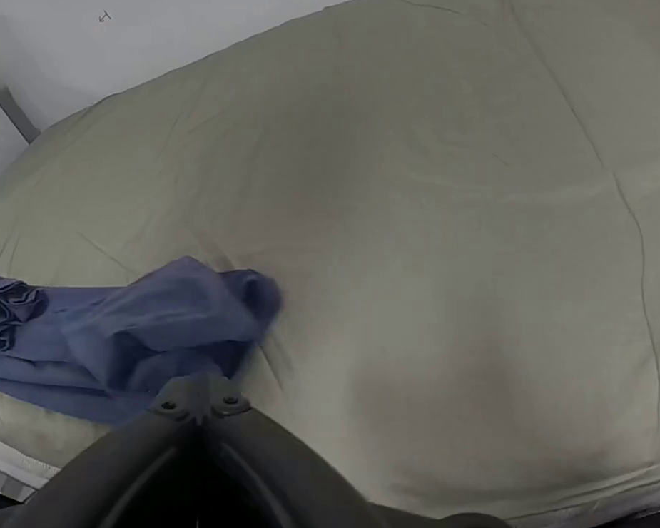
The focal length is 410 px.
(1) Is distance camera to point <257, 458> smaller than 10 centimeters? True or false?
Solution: true
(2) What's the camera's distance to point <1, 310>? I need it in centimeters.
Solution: 35.8
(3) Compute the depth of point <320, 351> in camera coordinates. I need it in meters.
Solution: 0.313
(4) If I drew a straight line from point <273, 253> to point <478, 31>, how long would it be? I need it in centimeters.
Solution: 50.5
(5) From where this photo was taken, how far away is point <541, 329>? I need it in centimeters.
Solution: 27.2
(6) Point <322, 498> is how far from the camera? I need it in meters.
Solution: 0.066
